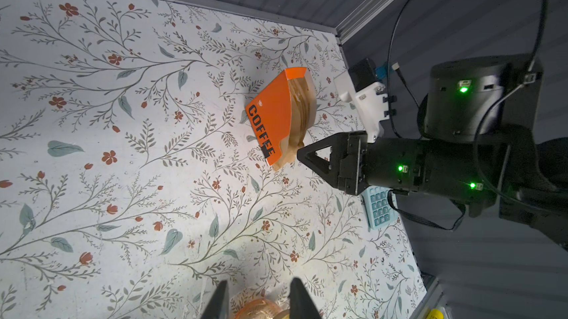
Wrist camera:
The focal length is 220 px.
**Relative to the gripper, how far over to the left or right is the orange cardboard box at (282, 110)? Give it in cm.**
4.0 cm to the right.

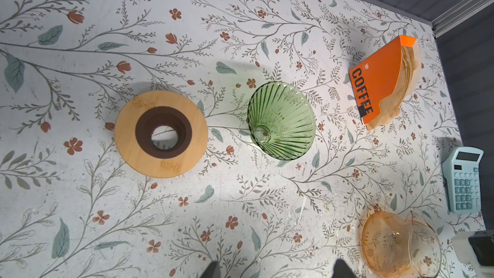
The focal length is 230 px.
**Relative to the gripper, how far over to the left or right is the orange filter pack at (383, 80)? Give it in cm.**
19.9 cm to the right.

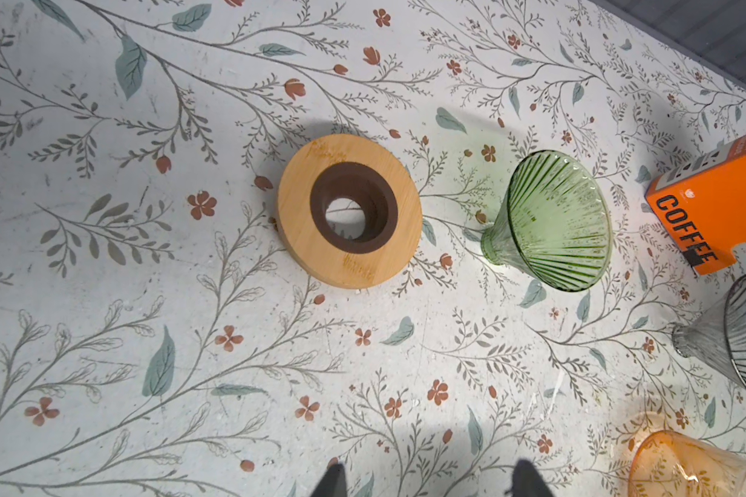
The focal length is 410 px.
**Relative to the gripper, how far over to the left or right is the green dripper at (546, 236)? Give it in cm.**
10.0 cm to the right.

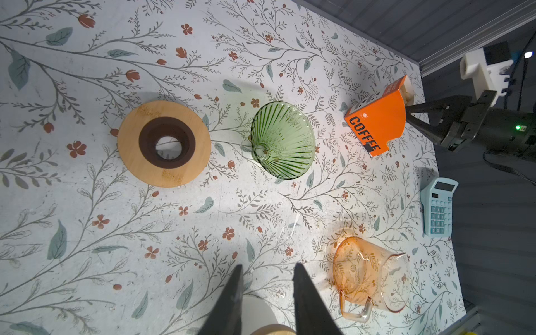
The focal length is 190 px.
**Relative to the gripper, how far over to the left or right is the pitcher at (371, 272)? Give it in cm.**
17.0 cm to the right.

